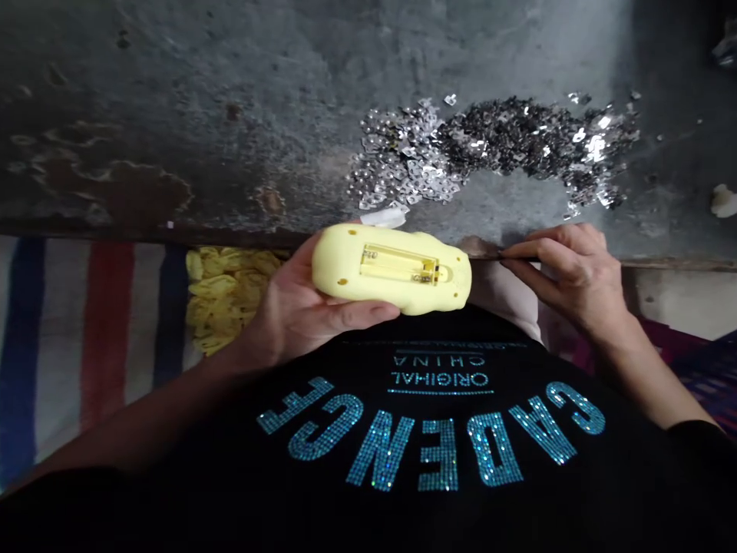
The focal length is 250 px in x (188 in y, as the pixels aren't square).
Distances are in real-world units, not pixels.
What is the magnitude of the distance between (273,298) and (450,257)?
0.118 meters

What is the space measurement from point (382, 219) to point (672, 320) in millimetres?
1491

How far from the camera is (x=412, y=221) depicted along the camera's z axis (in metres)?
0.219

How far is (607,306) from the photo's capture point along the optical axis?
0.149 metres

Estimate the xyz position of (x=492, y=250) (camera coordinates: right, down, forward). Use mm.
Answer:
(114, -33, 211)

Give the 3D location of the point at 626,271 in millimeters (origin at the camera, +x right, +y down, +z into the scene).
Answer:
(1115, -26, 818)

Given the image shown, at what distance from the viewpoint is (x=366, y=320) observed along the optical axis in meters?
0.142

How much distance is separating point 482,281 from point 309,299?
229 millimetres

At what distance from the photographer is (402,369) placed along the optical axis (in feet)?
0.536

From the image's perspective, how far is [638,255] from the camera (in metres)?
0.189

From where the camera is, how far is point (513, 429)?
4.68 inches

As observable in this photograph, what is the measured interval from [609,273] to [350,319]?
0.599ft

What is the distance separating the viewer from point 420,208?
0.217 meters

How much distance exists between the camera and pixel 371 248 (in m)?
0.147

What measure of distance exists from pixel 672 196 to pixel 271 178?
1.288ft

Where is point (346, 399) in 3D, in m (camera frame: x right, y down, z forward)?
(-0.011, 0.091, 0.149)

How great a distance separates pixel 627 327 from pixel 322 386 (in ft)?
0.784

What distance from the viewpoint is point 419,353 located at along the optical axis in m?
0.176

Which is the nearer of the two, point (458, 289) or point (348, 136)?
point (458, 289)
